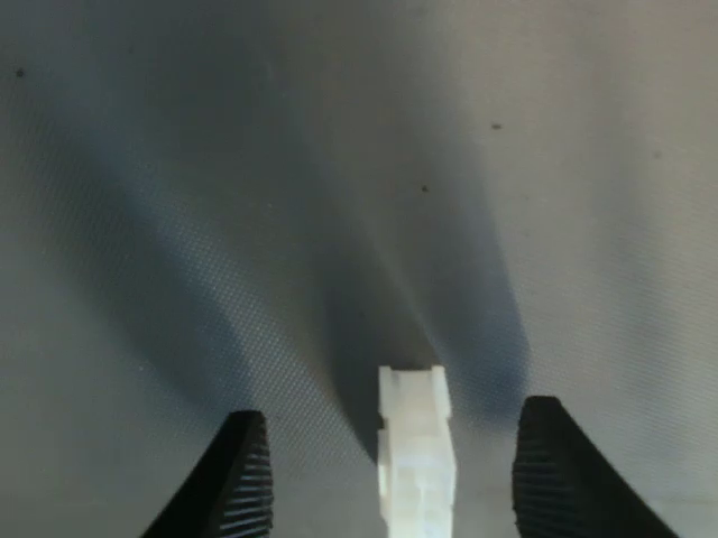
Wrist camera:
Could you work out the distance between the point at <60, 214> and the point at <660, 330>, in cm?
About 10.3 cm, straight-line.
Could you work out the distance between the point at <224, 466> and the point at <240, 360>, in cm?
About 2.6 cm, straight-line.
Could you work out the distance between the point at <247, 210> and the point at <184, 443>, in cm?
About 5.0 cm, straight-line.
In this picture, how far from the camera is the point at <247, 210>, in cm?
Around 11.0 cm.
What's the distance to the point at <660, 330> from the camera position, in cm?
12.0 cm, roughly.
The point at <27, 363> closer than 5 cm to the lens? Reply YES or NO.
NO
